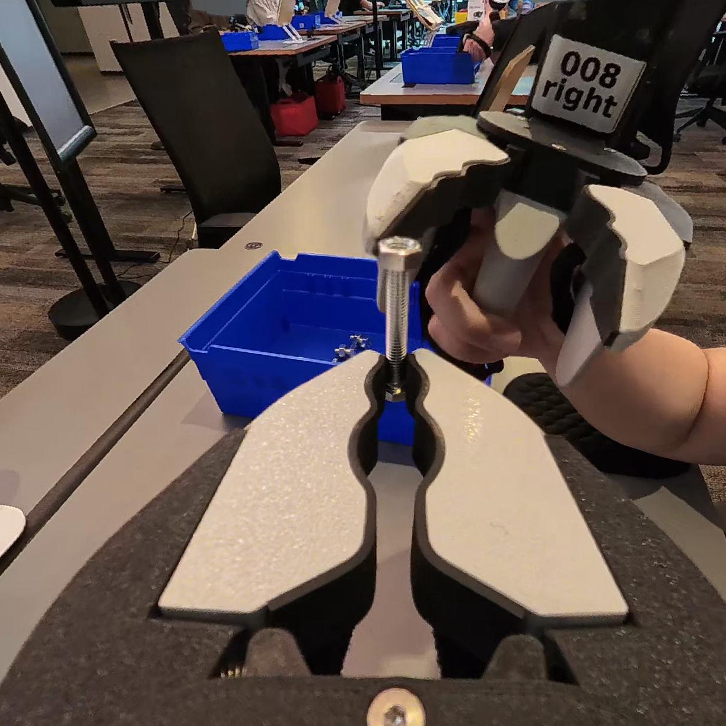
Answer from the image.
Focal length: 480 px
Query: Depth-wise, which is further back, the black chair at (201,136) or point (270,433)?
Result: The black chair at (201,136)
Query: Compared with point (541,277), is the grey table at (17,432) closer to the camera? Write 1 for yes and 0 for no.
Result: 0
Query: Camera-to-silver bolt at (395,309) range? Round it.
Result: 0.12 m
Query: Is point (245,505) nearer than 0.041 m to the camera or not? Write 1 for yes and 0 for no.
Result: 0
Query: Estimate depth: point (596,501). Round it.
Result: 0.08 m
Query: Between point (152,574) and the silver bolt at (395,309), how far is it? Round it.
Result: 0.08 m
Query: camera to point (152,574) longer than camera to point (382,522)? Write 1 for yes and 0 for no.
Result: 0
